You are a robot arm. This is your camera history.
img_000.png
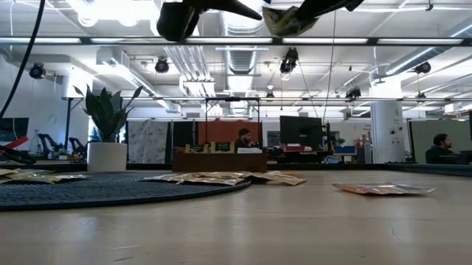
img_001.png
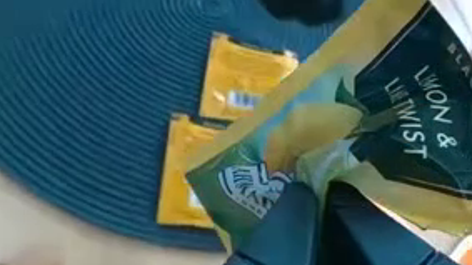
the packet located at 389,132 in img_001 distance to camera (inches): 4
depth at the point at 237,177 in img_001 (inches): 5
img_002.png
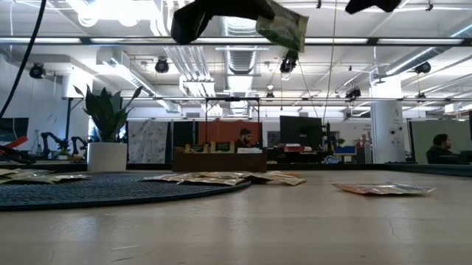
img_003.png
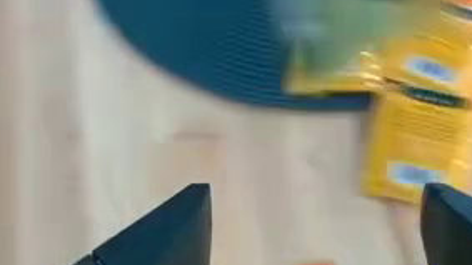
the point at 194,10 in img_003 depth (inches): 15
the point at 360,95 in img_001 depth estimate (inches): 4
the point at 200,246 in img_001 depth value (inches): 12
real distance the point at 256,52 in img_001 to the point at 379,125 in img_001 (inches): 11
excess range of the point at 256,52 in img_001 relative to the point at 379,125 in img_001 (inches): 11
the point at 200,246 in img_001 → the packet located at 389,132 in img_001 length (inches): 9
